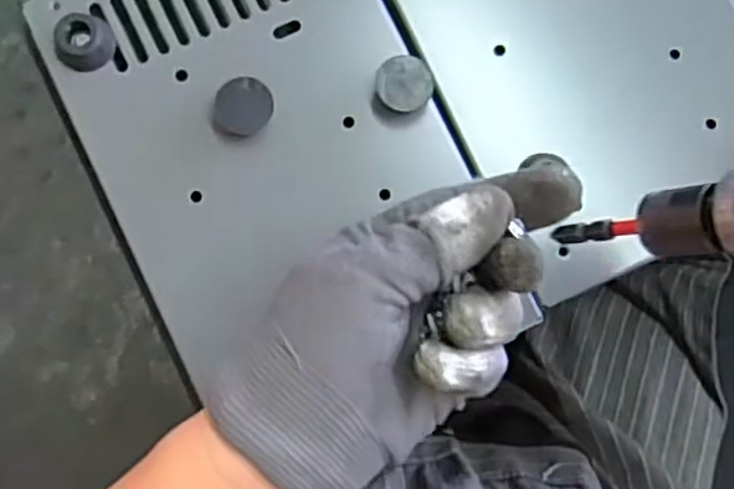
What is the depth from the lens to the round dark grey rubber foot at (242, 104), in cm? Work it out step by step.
Edge pixels: (211, 108), (274, 108)
True size across the line of sight ≈ 2.8 cm
Apparent size = 274 - 211 = 63 px
Focal length ≈ 780 px
Depth = focal length · true size / apparent size = 780 · 2.8 / 63 = 34.7 cm
